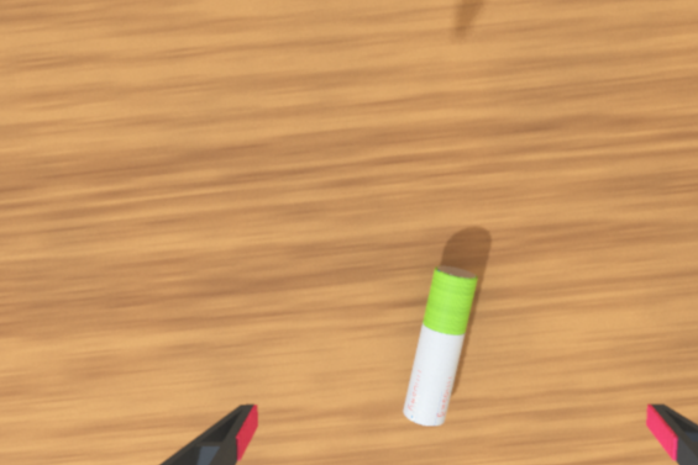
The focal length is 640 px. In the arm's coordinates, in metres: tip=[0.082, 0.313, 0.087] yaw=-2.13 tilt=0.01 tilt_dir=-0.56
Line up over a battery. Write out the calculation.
Battery: pixel (440, 344)
Where the gripper would land: (438, 313)
Offset right in the image ~ 0.000 m
Offset up in the image ~ -0.014 m
Image right, in the arm's axes = (cos(yaw), sin(yaw)) = (cos(-2.13), sin(-2.13)) = (-0.531, -0.848)
Image up, in the arm's axes = (-sin(yaw), cos(yaw)) = (0.848, -0.531)
Move = offset right * image right + offset up * image up = 0.000 * (-0.531, -0.848) + (-0.014) * (0.848, -0.531) = (-0.012, 0.007) m
New position = tip + move = (0.082, 0.313) + (-0.012, 0.007) = (0.070, 0.320) m
Distance to move = sqrt((-0.012)**2 + 0.007**2) = 0.014 m
Already lined up (within 0.02 m)? 0.014 < 0.02, so yes
